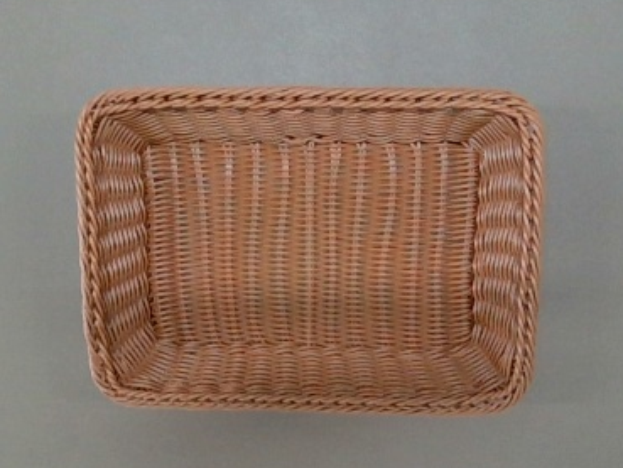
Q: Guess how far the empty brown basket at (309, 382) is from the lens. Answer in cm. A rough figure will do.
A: roughly 53 cm
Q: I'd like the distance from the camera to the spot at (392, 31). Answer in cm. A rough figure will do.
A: roughly 53 cm
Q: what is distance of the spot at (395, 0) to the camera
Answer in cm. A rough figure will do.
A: roughly 52 cm
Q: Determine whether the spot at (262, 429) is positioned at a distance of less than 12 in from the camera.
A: no
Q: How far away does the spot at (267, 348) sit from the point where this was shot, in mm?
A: roughly 563 mm
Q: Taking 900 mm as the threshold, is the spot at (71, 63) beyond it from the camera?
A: no
